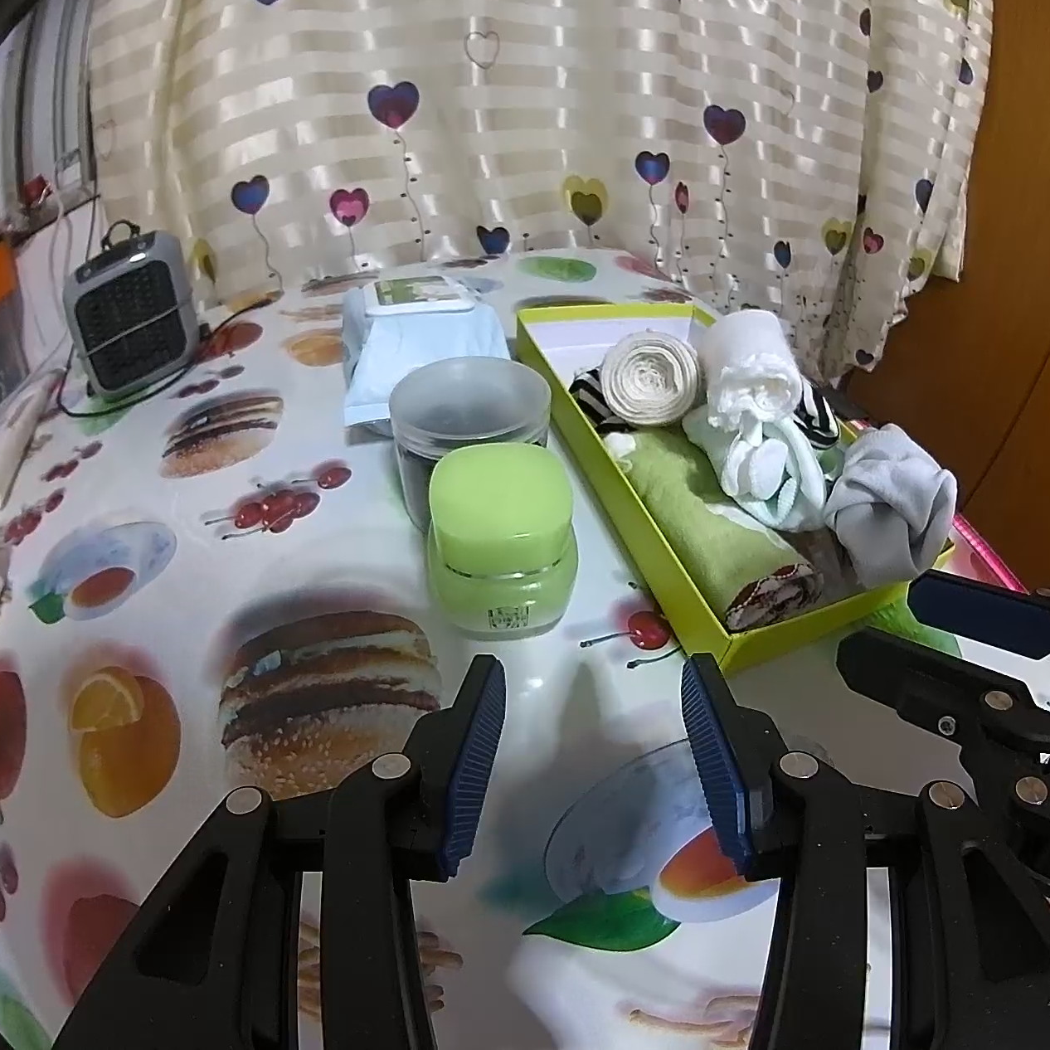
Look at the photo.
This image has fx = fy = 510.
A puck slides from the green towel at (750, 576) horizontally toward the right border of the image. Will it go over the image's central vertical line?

No.

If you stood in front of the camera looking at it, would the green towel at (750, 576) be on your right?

No.

